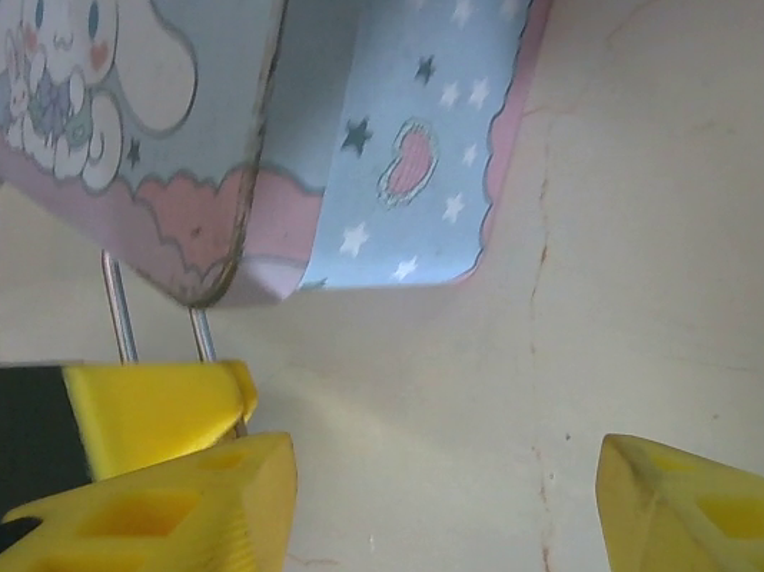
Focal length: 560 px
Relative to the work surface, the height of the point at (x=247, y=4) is 7.4 centimeters.
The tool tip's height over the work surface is 4.7 centimeters.
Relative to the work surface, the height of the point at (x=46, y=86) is 7.4 centimeters.
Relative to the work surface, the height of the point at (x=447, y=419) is 0.0 centimeters.
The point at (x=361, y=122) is 5.5 centimeters above the work surface.
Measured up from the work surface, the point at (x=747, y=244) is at 0.0 centimeters.
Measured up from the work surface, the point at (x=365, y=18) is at 5.9 centimeters.
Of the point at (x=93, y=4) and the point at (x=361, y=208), the point at (x=93, y=4) is higher.
